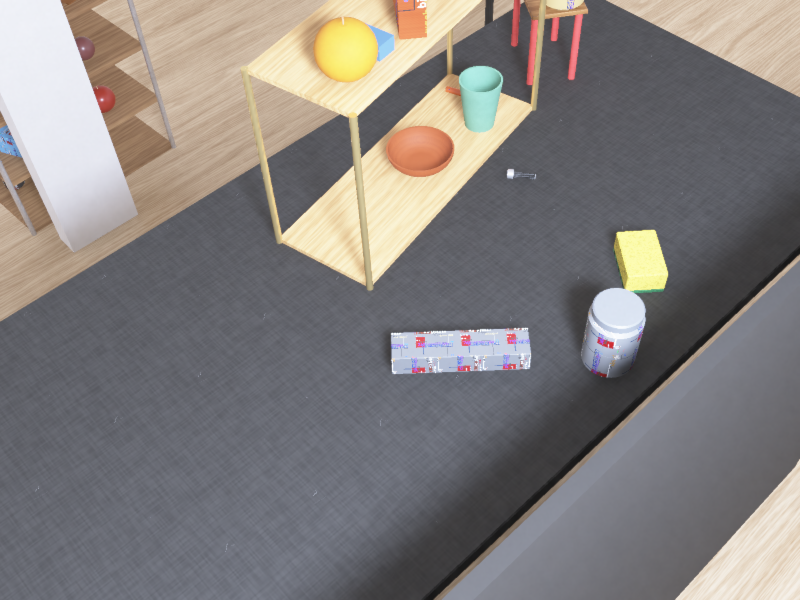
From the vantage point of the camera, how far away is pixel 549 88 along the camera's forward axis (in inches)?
64.89

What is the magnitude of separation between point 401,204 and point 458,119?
224 millimetres

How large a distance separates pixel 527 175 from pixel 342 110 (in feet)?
1.513

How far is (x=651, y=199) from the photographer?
4.804 feet

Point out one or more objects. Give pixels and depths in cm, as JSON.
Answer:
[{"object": "sponge", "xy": [640, 261], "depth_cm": 133.1}, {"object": "box", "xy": [460, 351], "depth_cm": 124.8}]

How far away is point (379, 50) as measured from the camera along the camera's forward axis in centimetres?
117.2

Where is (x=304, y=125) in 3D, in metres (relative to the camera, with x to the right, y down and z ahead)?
(-0.314, -0.573, 3.049)

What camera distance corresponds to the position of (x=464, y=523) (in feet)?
3.702

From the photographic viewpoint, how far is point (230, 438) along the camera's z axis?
1.217m

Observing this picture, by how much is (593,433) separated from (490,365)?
0.163 m

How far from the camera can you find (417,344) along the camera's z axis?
4.126 ft

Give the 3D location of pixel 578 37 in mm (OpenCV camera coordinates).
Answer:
(306, -450, 1594)

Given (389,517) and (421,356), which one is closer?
(389,517)

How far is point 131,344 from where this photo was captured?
1.322 meters

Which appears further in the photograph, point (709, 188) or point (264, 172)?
point (709, 188)

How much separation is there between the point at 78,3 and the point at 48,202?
1.792ft

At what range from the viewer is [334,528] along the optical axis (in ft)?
3.711

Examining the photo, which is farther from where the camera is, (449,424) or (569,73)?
(569,73)
